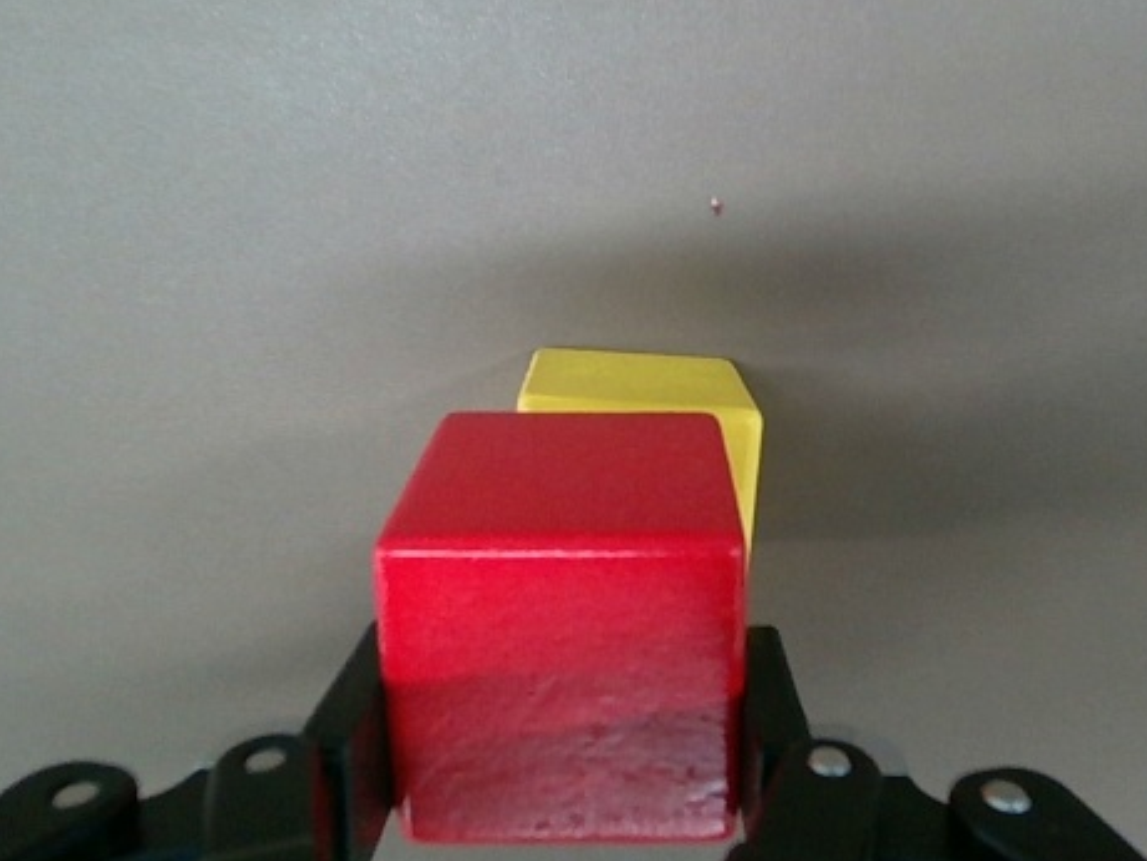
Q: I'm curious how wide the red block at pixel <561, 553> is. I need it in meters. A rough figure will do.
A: About 0.05 m.
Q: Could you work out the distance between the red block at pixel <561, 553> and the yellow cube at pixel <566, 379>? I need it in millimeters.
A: About 89 mm.
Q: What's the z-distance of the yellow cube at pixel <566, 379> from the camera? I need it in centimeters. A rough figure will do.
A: About 22 cm.
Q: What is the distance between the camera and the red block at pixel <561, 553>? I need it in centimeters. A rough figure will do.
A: About 13 cm.
